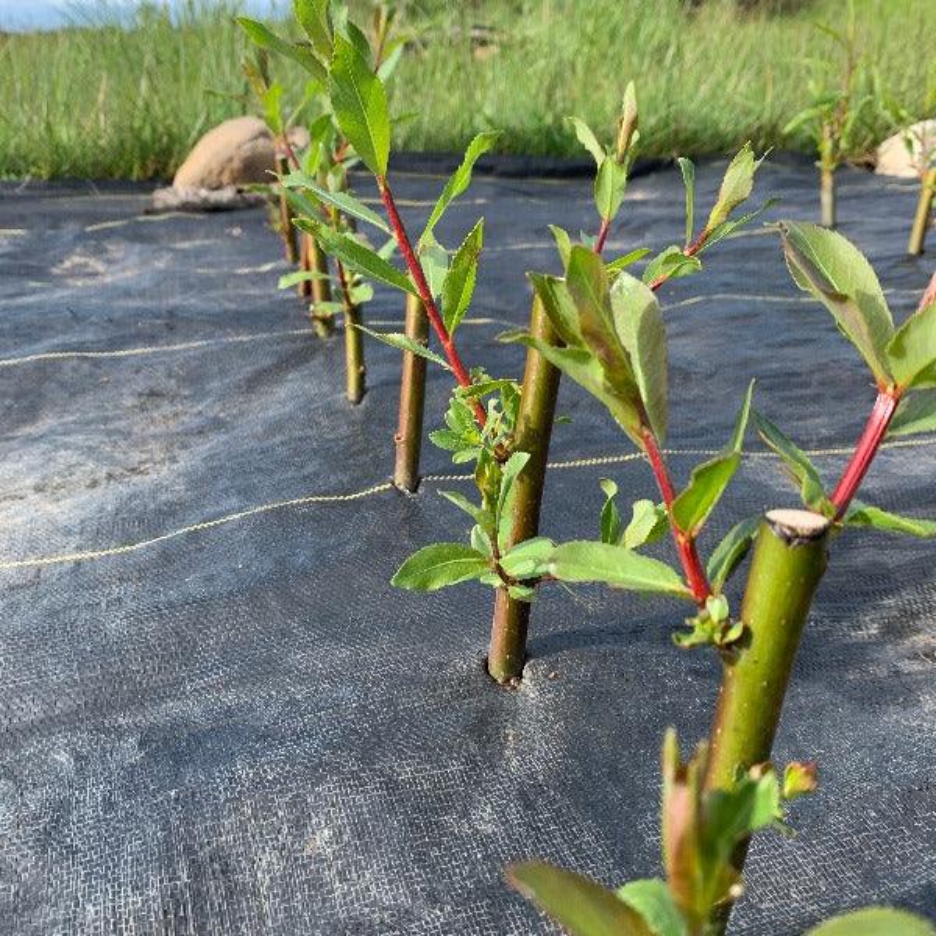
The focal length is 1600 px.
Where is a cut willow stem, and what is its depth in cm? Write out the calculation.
Position in the image: (524, 493)
Endpoints: (503, 680), (537, 297)
Size in the image = √((537 - 503)² + (680 - 297)²) = 385 px
True size ≈ 21.2 cm
Distance from the camera = focal length · true size / size in the image = 1600 · 21.2 / 385 = 88.1 cm
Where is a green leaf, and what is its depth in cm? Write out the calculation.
Position in the image: (643, 345)
Endpoints: (627, 273), (665, 437)
Size in the image = √((665 - 627)² + (437 - 273)²) = 168 px
True size ≈ 6.2 cm
Distance from the camera = focal length · true size / size in the image = 1600 · 6.2 / 168 = 59.0 cm
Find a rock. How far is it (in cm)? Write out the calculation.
Position in the image: (226, 167)
Endpoints: (153, 209), (303, 127)
Size in the image = √((303 - 153)² + (209 - 127)²) = 171 px
True size ≈ 29.2 cm
Distance from the camera = focal length · true size / size in the image = 1600 · 29.2 / 171 = 273.2 cm
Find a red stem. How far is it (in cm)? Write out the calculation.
Position in the image: (425, 295)
Endpoints: (378, 177), (481, 426)
Size in the image = √((481 - 378)² + (426 - 177)²) = 269 px
True size ≈ 13.9 cm
Distance from the camera = focal length · true size / size in the image = 1600 · 13.9 / 269 = 82.7 cm
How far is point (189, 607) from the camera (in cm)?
108.9
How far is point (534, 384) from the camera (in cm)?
85.1
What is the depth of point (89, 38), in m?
3.550
